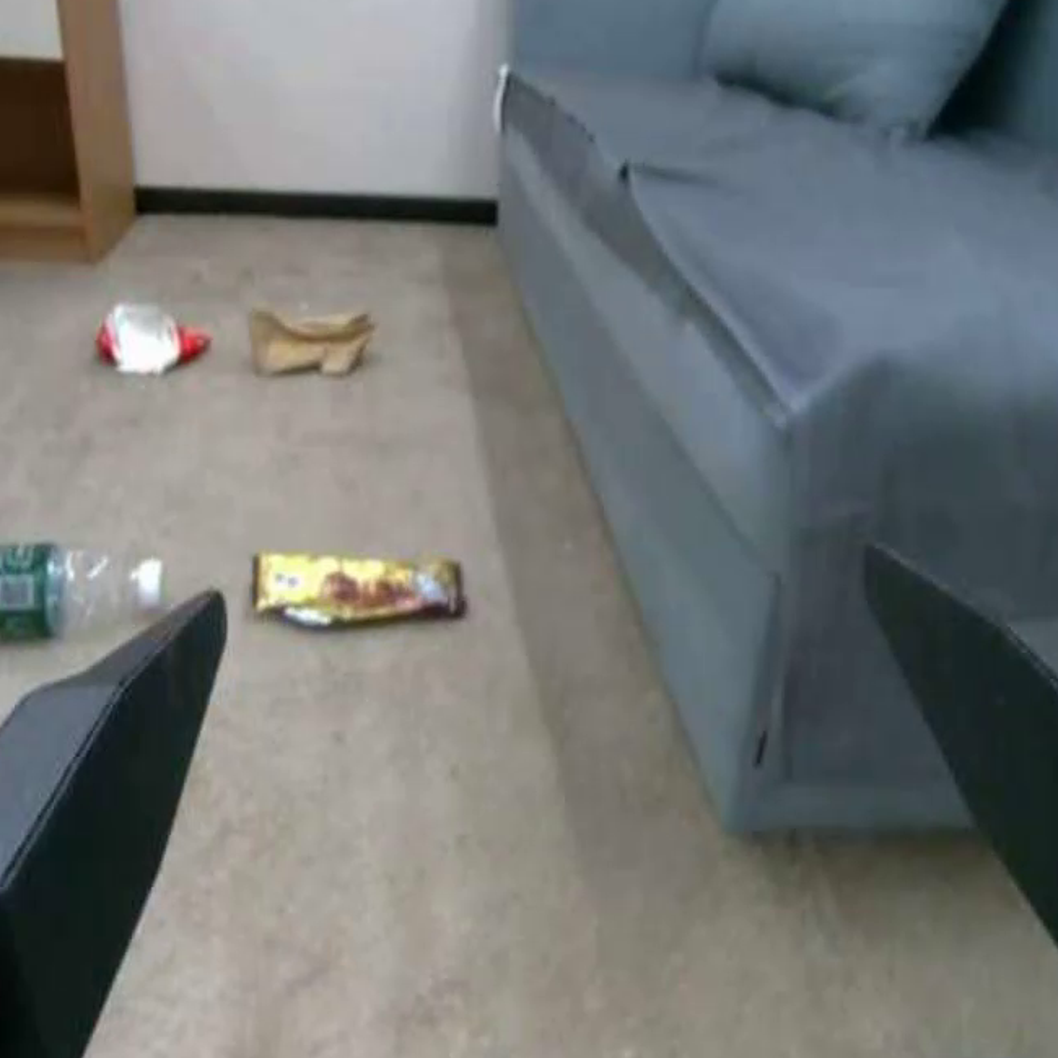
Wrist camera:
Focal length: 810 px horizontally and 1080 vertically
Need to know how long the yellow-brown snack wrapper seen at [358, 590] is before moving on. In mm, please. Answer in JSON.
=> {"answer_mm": 200}
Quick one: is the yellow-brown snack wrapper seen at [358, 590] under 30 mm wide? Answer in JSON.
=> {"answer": false}
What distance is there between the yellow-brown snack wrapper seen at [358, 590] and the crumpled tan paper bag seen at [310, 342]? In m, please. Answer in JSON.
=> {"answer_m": 0.504}
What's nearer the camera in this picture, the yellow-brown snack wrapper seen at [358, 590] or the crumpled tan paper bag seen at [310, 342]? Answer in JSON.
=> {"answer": "yellow-brown snack wrapper"}
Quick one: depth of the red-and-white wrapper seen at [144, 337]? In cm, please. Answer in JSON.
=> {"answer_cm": 116.5}
